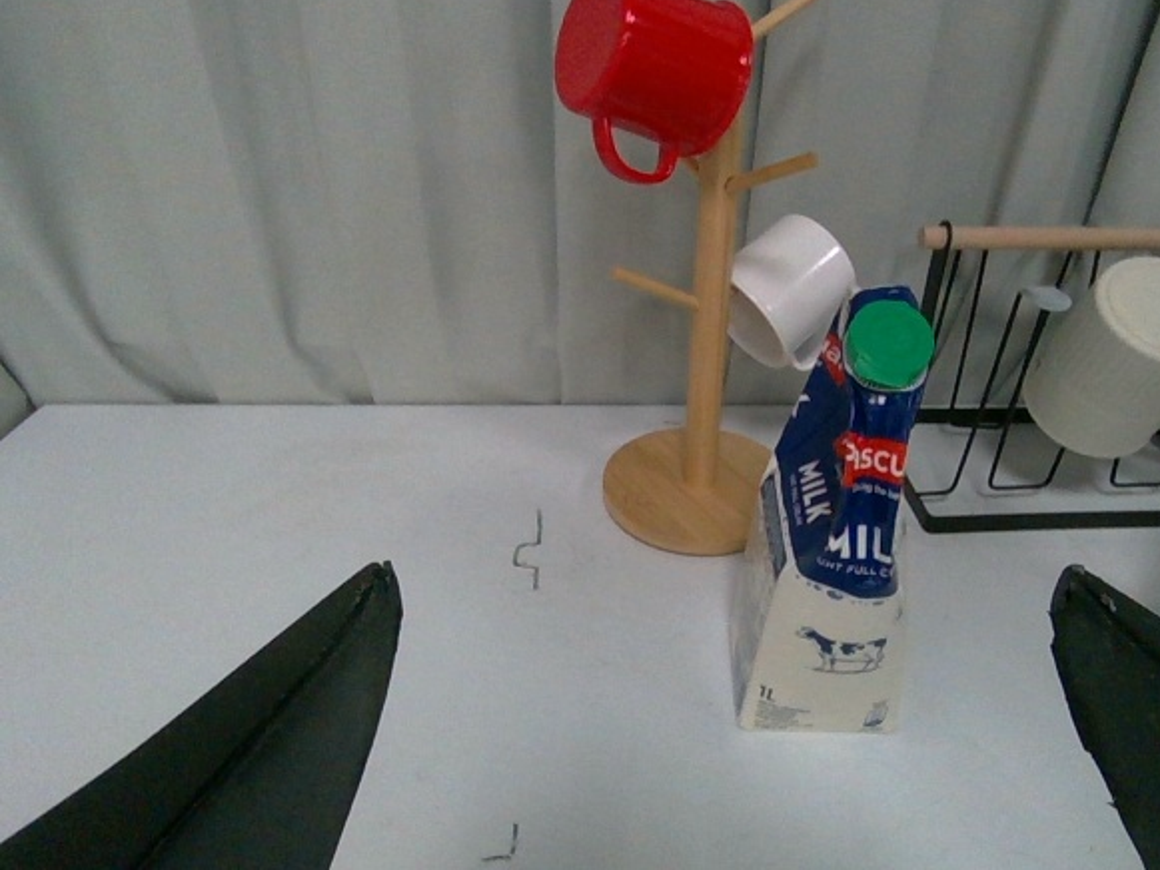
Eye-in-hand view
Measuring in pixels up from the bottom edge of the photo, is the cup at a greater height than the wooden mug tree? yes
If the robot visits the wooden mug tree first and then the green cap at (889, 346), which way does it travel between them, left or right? right
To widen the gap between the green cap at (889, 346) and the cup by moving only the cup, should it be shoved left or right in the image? left
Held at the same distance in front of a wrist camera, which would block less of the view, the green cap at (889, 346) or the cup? the green cap
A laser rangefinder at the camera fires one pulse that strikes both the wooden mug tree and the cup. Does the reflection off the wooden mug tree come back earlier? no
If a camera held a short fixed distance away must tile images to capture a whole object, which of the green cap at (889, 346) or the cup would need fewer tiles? the green cap
